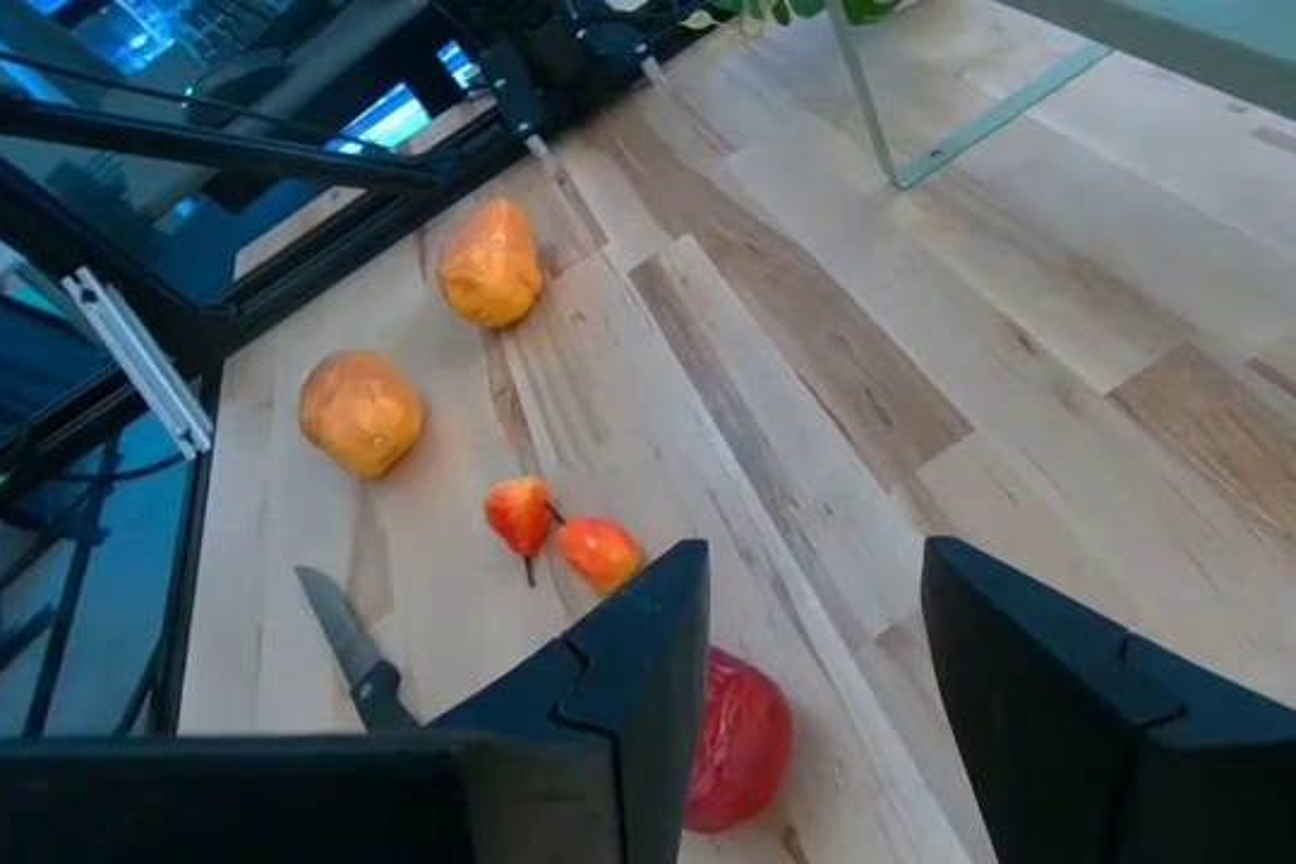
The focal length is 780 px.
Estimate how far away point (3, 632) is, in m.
2.125
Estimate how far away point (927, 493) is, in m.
0.300
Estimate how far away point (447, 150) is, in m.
0.633
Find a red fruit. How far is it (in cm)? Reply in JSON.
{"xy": [517, 505], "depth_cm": 35.4}
